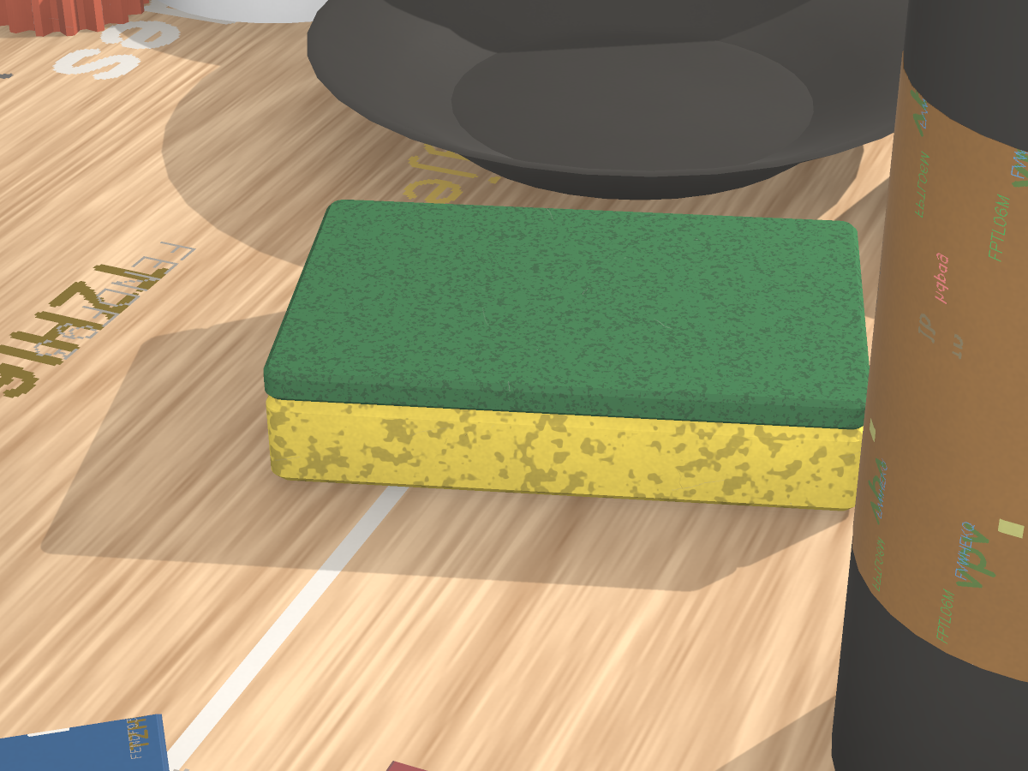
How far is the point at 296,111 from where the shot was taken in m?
0.522

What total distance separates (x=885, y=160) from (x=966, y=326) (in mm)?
253

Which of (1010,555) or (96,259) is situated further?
(96,259)

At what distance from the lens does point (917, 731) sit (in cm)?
28.5

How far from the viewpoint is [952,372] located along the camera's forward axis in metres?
0.255

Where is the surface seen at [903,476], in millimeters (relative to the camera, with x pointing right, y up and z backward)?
(52, -12, -270)

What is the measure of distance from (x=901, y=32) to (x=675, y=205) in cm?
9.0

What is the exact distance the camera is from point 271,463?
0.378 meters

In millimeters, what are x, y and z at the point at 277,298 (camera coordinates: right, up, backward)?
(-51, 19, -439)

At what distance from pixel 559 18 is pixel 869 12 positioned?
0.277 feet

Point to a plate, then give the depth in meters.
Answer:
(619, 85), 0.525 meters

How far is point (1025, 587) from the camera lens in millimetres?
262

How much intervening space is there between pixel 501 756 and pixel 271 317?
0.146 m

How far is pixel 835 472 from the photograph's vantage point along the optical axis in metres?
0.364

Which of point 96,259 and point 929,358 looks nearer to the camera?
point 929,358

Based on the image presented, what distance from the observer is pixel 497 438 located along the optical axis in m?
0.368

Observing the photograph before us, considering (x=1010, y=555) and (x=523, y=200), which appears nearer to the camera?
(x=1010, y=555)

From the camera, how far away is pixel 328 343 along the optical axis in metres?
0.375
